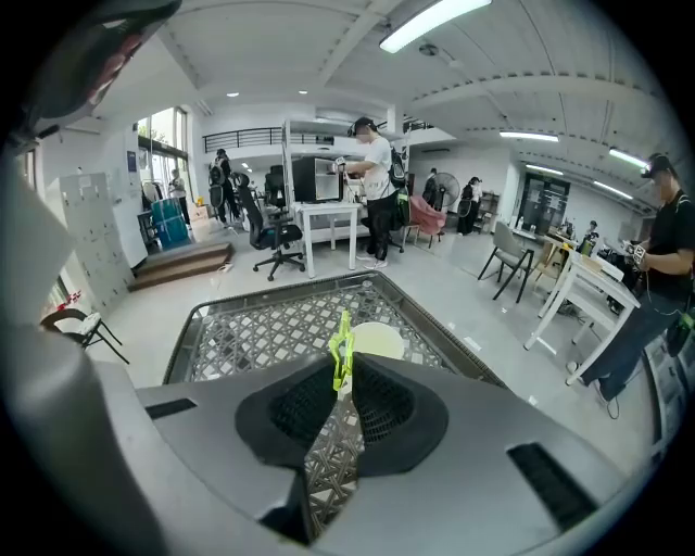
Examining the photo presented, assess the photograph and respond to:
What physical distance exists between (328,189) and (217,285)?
1695 millimetres

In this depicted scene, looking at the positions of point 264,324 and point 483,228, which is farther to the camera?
point 483,228

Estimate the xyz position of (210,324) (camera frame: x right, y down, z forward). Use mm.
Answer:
(-361, 129, 345)

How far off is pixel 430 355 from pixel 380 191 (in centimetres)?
159.1

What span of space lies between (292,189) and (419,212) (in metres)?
2.052

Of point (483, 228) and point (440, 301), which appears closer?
point (440, 301)

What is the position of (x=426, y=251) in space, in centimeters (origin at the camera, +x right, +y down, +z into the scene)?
(127.0, -38.6, 251.0)

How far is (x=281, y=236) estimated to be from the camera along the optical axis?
5.369ft

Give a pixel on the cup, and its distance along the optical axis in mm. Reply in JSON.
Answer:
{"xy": [378, 339], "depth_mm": 236}

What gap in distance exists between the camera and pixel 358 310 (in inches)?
17.28

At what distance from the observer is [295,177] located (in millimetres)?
1571

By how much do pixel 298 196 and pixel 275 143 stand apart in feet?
23.802

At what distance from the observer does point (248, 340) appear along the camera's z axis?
0.324 metres

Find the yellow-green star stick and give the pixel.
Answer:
(343,351)

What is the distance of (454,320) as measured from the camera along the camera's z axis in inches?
48.26

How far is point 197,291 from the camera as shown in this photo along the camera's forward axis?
1499mm

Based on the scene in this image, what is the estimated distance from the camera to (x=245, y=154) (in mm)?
5644

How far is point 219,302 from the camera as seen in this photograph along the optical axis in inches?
15.79

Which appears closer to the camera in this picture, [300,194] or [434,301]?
[434,301]
